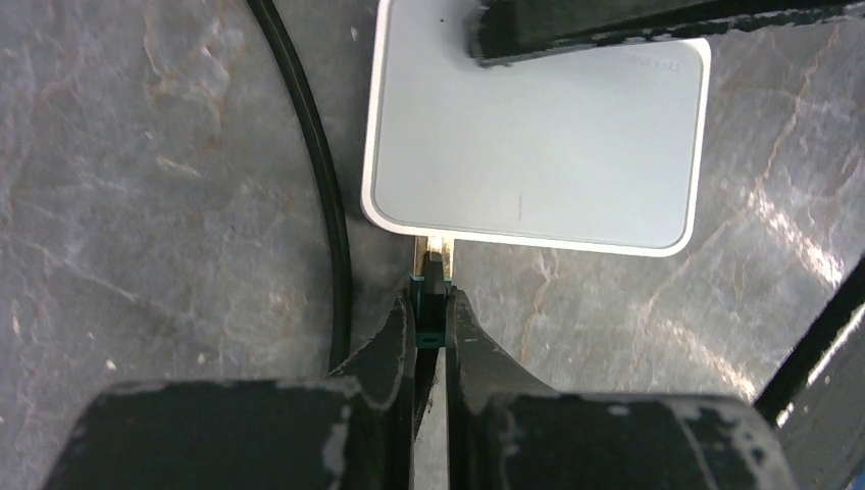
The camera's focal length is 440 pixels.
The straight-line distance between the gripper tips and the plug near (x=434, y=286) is 2.5 cm.
